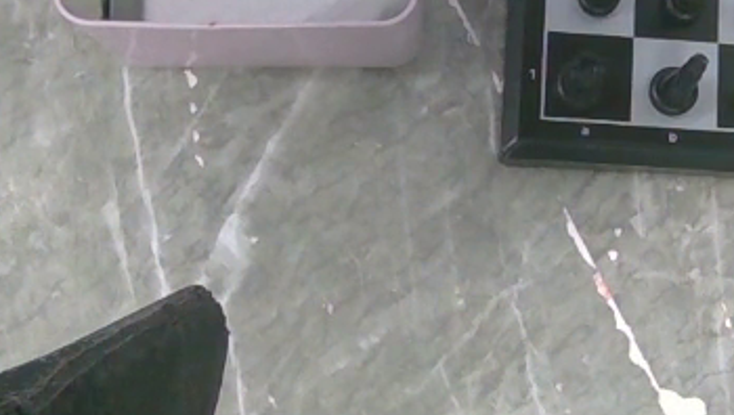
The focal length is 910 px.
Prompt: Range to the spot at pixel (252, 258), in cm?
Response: 33.8 centimetres

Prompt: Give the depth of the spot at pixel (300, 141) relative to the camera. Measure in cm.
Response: 34.1 centimetres

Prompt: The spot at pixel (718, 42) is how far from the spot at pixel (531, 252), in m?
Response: 0.103 metres

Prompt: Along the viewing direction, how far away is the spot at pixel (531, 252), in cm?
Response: 32.9 centimetres

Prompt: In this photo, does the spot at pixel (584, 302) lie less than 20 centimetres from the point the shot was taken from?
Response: No

